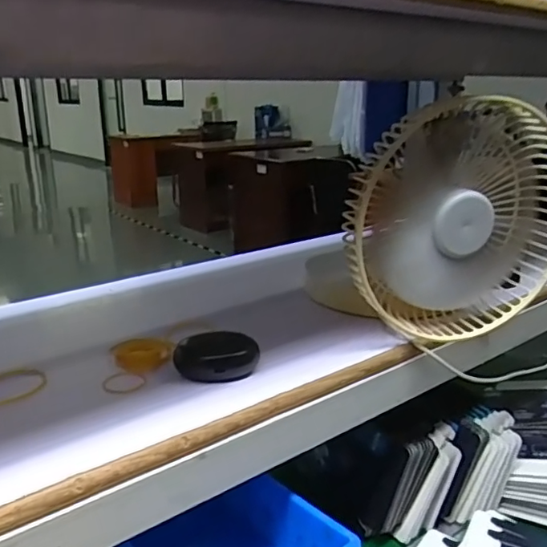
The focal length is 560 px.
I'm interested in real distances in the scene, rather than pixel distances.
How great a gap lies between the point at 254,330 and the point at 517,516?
345 millimetres

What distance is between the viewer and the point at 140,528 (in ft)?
1.142

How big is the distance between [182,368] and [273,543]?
0.584 feet

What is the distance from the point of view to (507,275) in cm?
52.7

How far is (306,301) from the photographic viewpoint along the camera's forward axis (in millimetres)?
574

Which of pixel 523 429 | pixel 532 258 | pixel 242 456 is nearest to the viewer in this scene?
pixel 242 456

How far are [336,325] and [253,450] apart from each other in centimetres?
18.3

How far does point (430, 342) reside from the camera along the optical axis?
492mm

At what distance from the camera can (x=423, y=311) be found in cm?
52.2

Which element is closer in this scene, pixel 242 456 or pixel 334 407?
pixel 242 456

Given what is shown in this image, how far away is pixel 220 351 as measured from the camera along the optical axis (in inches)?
17.08

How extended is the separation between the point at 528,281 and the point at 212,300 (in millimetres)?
337

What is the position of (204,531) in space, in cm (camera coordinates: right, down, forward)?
(-5.8, 21.7, 47.3)

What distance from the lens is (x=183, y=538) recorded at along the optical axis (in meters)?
0.464

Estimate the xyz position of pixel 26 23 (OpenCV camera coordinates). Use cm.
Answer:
(-10.9, -11.0, 24.8)

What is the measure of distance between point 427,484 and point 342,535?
0.608ft

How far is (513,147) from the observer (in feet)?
1.599

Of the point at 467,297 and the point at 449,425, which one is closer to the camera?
the point at 467,297

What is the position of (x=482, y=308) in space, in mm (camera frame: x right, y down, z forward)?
(193, 32, 520)

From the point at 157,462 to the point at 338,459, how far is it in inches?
12.24

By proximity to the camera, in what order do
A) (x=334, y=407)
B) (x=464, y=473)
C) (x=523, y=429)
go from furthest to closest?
(x=523, y=429) > (x=464, y=473) > (x=334, y=407)

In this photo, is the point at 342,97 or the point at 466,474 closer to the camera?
the point at 466,474

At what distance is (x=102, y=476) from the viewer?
325mm
